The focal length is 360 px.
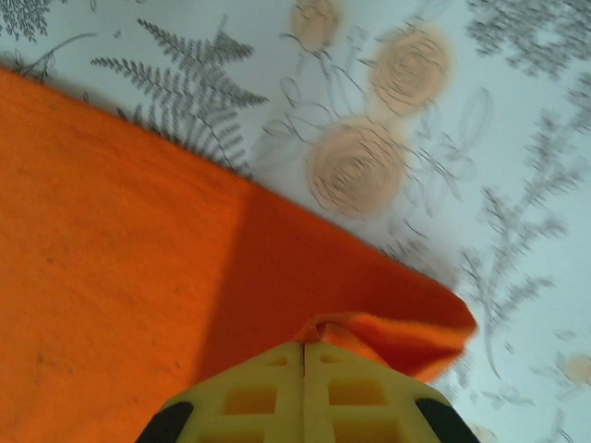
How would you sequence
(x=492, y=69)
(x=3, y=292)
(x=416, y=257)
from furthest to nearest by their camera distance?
(x=3, y=292) → (x=416, y=257) → (x=492, y=69)

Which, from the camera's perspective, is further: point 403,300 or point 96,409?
point 96,409

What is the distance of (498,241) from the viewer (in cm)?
14.4

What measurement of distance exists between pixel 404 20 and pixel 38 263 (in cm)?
20.9

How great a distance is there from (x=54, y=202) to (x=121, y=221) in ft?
0.117

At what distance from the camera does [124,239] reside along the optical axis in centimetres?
17.5

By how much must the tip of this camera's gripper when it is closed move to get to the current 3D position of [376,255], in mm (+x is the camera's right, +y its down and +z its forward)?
(32, -21, 60)

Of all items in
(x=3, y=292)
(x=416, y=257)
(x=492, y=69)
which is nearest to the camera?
(x=492, y=69)

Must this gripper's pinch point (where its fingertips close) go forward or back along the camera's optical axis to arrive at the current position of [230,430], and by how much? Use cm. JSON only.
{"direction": "back", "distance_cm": 3.5}

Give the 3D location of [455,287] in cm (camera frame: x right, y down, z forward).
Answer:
(6.7, 2.8, 15.2)

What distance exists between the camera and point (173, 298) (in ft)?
0.592

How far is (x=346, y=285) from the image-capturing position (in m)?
0.159

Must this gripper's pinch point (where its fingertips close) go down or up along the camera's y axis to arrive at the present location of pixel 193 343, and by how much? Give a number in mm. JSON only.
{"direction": "down", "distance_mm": 28}

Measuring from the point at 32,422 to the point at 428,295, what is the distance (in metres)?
0.249

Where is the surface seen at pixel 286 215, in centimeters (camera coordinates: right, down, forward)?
(-0.5, -0.2, 15.6)

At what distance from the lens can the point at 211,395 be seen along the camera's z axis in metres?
0.065

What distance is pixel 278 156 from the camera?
150 millimetres

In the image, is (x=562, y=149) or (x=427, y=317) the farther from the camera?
(x=427, y=317)

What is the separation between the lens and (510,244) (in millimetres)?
143

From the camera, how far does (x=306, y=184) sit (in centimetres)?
15.1

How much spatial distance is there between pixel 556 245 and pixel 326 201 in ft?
0.302

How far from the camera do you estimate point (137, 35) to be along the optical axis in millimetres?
146

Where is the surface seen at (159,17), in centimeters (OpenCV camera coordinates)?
(-5.6, -8.2, 14.3)

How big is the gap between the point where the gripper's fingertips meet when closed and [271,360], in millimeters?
16

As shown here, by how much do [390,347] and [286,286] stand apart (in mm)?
51

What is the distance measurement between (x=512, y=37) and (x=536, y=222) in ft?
0.226

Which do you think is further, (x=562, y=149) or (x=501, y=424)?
(x=501, y=424)
